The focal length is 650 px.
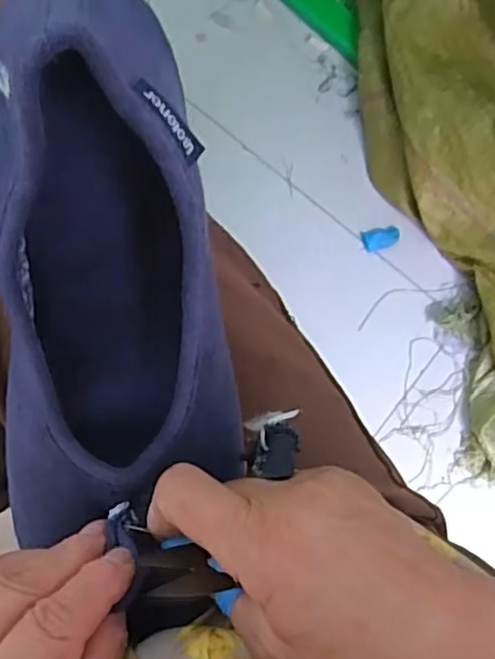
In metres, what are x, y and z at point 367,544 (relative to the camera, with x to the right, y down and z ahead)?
(0.040, 0.073, 0.214)

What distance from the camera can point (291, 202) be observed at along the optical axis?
36.70 inches

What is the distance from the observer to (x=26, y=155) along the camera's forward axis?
0.206 m

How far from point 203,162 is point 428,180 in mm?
294

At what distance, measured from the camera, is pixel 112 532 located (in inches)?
9.61

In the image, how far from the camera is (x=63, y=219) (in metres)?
0.259

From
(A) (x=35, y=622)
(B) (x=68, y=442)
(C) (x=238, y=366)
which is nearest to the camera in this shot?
(A) (x=35, y=622)

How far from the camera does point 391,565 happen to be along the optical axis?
213 millimetres

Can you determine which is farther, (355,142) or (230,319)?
(355,142)

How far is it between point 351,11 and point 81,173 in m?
0.821

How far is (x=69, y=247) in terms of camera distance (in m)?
0.262

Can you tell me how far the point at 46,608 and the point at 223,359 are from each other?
0.125 metres

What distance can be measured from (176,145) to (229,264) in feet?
0.396

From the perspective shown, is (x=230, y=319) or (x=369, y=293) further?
(x=369, y=293)

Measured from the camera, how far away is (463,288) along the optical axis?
0.930 meters

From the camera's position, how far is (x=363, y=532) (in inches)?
8.56

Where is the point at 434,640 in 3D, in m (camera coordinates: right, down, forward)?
(0.061, 0.102, 0.203)

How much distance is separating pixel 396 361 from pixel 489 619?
2.333ft

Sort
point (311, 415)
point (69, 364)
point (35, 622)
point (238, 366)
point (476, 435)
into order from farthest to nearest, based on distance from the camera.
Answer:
1. point (476, 435)
2. point (311, 415)
3. point (238, 366)
4. point (69, 364)
5. point (35, 622)

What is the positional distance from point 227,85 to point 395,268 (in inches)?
13.65

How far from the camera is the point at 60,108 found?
9.51 inches

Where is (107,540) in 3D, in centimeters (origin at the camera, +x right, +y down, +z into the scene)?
(-5.5, 8.4, 24.3)

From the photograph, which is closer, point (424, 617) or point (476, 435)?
point (424, 617)
